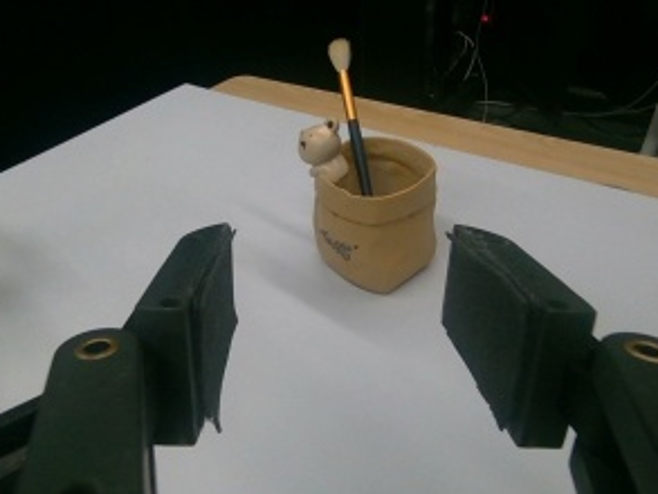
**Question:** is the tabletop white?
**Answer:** yes, the tabletop is white.

**Question:** Tell me if the point at (468, 412) is beyond 50 centimeters from the camera. Write 1 for yes and 0 for no.
**Answer:** 0

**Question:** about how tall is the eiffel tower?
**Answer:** about 330 metres

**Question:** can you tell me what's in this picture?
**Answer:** a tan pot with a little bear figure on its rim and a brush standing in it sits on a white table, with two dark gripper fingers in front.

**Question:** Does the camera see the point at (115, 317) from a shorter distance than the pot near (376, 230)? Write 1 for yes and 0 for no.
**Answer:** 0

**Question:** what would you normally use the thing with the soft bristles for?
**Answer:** it's a brush, normally used for putting on makeup or powder.

**Question:** Seen from the camera, which is farther off, the point at (153, 198) or the point at (412, 337)?
**Answer:** The point at (153, 198).

**Question:** In this picture, how far from the camera is the point at (391, 275), in cm?
**Answer:** About 31.3 centimeters.

